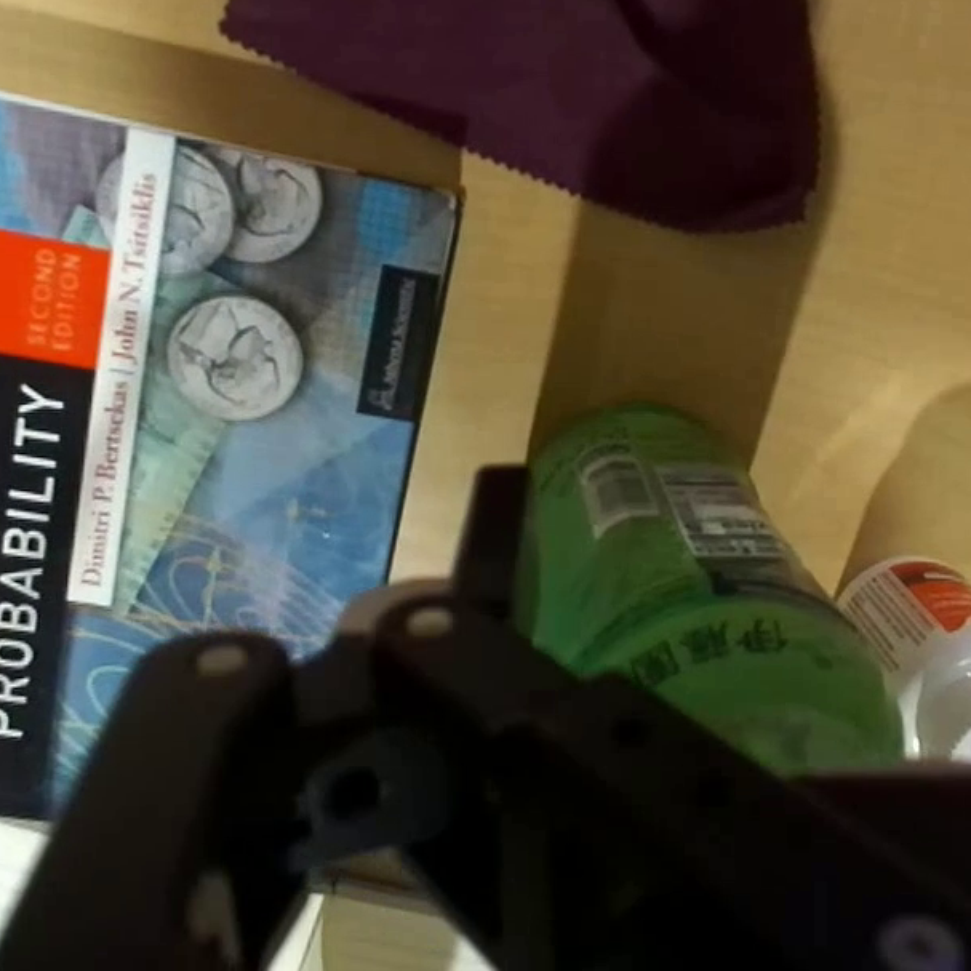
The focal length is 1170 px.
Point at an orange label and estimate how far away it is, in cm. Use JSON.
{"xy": [37, 277], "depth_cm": 28.9}
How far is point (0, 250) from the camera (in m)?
0.286
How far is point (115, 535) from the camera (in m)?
0.307
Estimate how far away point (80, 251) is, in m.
0.289
